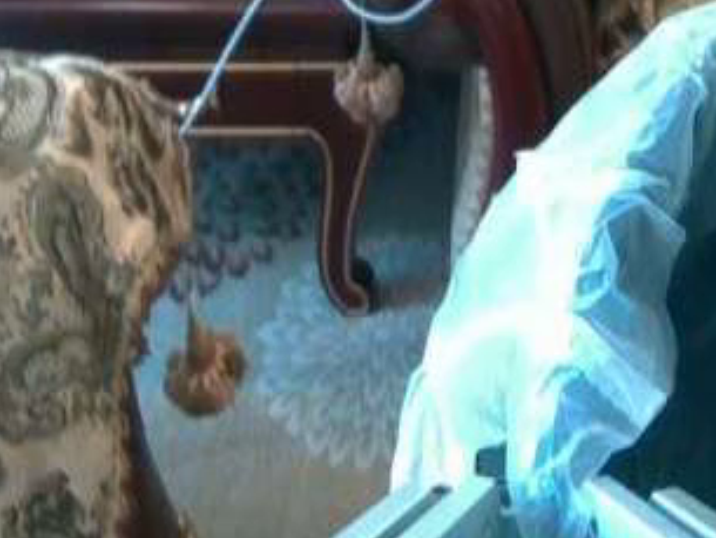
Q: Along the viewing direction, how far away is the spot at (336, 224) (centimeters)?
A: 134.5cm.
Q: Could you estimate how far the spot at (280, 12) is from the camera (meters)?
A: 1.150m.
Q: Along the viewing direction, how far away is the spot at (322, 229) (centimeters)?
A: 135.1cm.
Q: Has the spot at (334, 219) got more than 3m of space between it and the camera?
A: No.
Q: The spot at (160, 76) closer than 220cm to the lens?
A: Yes.
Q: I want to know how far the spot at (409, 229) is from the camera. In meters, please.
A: 1.519m.
